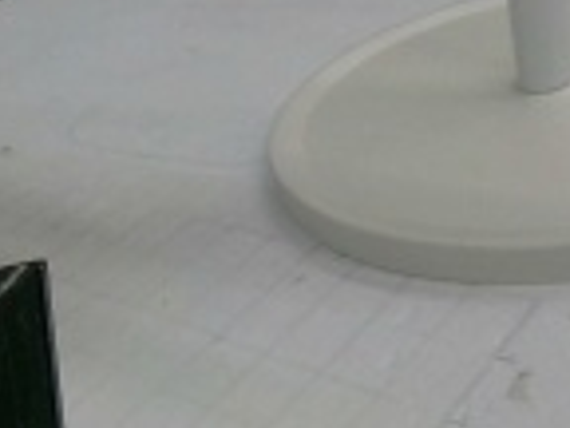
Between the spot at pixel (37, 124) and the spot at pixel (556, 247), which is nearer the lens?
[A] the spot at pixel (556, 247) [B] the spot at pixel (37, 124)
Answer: A
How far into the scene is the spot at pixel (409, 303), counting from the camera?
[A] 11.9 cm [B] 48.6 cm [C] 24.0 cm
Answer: C
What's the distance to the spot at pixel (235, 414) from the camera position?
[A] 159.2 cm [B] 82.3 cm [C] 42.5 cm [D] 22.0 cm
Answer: D
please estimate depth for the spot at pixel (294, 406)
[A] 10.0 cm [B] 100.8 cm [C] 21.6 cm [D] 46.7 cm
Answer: C
